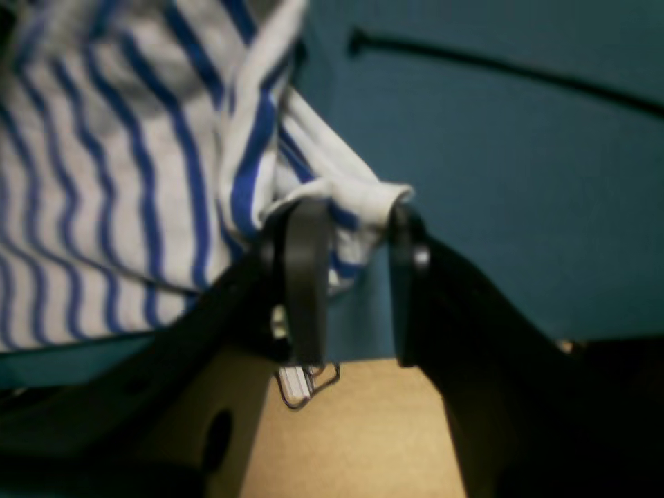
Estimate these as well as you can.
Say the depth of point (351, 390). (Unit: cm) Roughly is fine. Depth: 102 cm.
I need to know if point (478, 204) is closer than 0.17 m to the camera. yes
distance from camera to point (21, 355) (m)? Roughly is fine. I'd estimate 0.19 m.
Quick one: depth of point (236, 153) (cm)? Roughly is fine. Looks like 12 cm.
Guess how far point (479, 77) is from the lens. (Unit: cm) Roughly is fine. Looks like 12 cm.
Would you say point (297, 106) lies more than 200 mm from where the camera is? no
